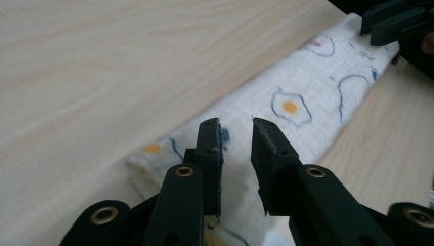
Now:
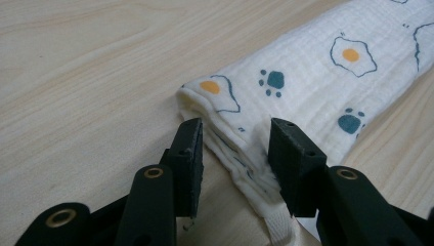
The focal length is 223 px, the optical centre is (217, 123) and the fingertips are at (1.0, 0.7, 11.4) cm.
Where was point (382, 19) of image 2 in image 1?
[313, 73]
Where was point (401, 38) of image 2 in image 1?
[329, 90]
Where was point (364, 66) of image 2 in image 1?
[302, 117]
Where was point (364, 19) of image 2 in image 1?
[298, 75]
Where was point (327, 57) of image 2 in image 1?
[268, 111]
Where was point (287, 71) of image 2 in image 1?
[231, 126]
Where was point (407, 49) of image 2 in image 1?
[334, 102]
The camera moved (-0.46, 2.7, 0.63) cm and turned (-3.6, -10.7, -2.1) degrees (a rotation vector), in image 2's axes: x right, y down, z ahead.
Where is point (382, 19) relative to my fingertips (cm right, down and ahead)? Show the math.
Match in image 1: (313, 73)
Lens distortion: small
Without the rotation = (313, 73) rotated by (3.6, 10.7, 2.1) degrees = (372, 56)
Disparity in y = 56 − 19 = 37 px
Pixels from centre = 56 − 123 = -67 px
Depth = (focal length × move down − pixels from centre × move ahead) ÷ disparity = (223 × 2.7 − (-67) × 0.63) ÷ 37 = (602.1 − (-42.21)) ÷ 37 = 644.31 ÷ 37 = 17.4 cm
Right of the camera = (x − centre x) × depth ÷ focal length = (382 − 217) × 17.4 ÷ 223 = 12.9 cm
Down from the camera = (y − centre y) × depth ÷ focal length = (19 − 123) × 17.4 ÷ 223 = -8.1 cm
From the fingertips = (right, down, depth) − fingertips = (12.9, -8.1, 17.4) − (1.0, 0.7, 11.4) = (11.9, -8.8, 6.0) cm
Would closing now pinch that exact spot? no
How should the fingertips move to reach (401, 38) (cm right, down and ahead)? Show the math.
Match in image 1: (329, 90)
Lens distortion: small
Without the rotation = (329, 90) rotated by (3.6, 10.7, 2.1) degrees = (391, 76)
Disparity in y = 76 − 38 = 38 px
Pixels from centre = 76 − 123 = -47 px
Depth = (focal length × move down − pixels from centre × move ahead) ÷ disparity = (223 × 2.7 − (-47) × 0.63) ÷ 38 = (602.1 − (-29.61)) ÷ 38 = 631.71 ÷ 38 = 16.6 cm
Right of the camera ≈ 13.9 cm
Down from the camera ≈ -6.4 cm
From the fingertips = (right, down, depth) − fingertips = (13.9, -6.4, 16.6) − (1.0, 0.7, 11.4) = (12.9, -7.1, 5.2) cm
Would closing now pinch that exact spot? no
